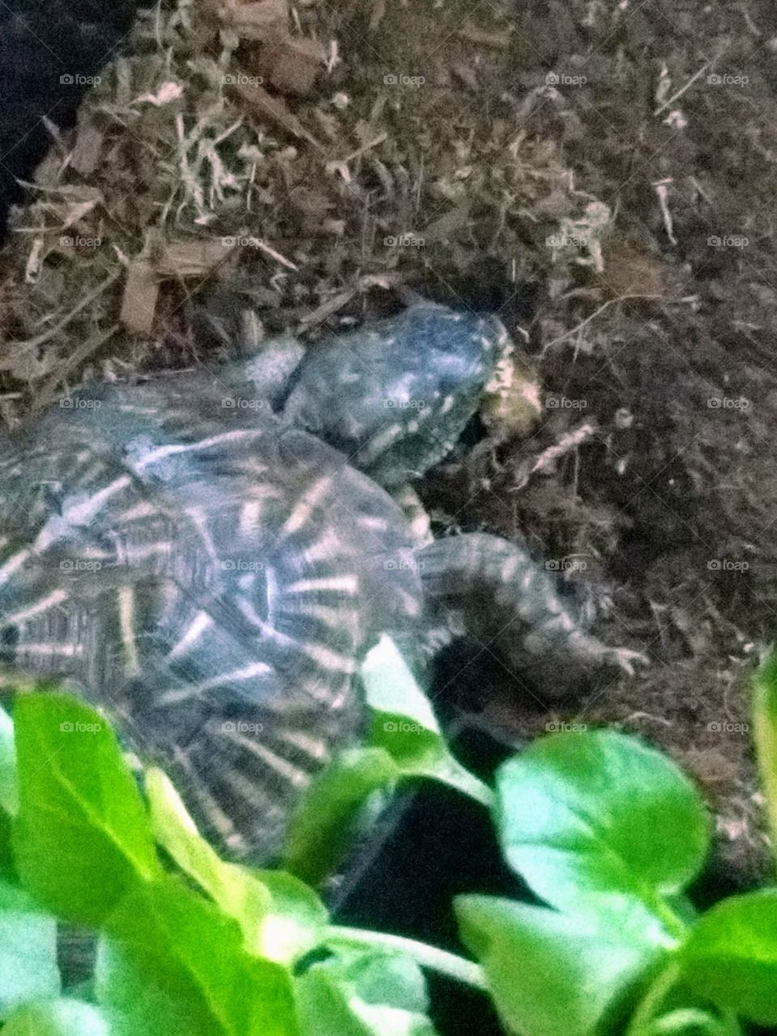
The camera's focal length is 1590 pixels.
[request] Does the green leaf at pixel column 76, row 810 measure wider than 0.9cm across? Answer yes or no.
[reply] Yes
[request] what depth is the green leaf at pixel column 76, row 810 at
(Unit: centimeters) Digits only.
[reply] 27.3
